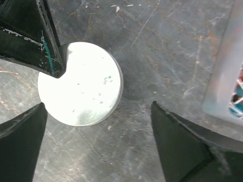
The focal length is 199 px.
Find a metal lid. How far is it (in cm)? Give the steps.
Pixel: (83, 89)
Edge pixels: (54, 117), (109, 53)
Size in the image = √((109 − 54)² + (117 − 53)²) = 84 px
True size ≈ 8.2 cm
Depth = focal length × true size ÷ size in the image = 199 × 8.2 ÷ 84 = 19.4 cm
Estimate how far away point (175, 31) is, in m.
0.262
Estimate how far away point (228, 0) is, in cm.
26.3
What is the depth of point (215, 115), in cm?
23.5
